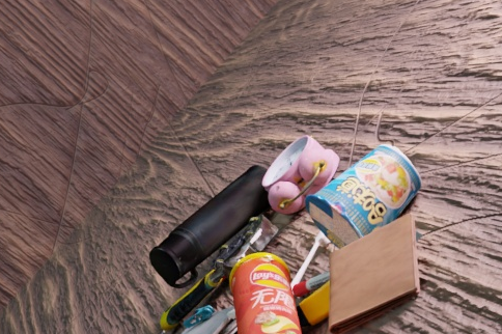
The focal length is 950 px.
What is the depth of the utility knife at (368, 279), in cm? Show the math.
Edge pixels: (411, 215), (333, 330)
Actual size parallel to the image plane ~ 15.1 cm
Size in pixels = sqrt((411 - 333)**2 + (330 - 215)**2) = 139 px
Distance from the camera = focal length * actual size / size in pixels = 950 * 15.1 / 139 = 103.2 cm
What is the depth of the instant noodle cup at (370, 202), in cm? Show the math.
Edge pixels: (320, 230), (412, 163)
Actual size parallel to the image plane ~ 13.0 cm
Size in pixels = sqrt((412 - 320)**2 + (230 - 163)**2) = 114 px
Distance from the camera = focal length * actual size / size in pixels = 950 * 13.0 / 114 = 108.3 cm
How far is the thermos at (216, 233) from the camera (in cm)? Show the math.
Edge pixels: (154, 268), (266, 169)
Actual size parallel to the image plane ~ 22.9 cm
Size in pixels = sqrt((266 - 154)**2 + (268 - 169)**2) = 149 px
Distance from the camera = focal length * actual size / size in pixels = 950 * 22.9 / 149 = 146.0 cm
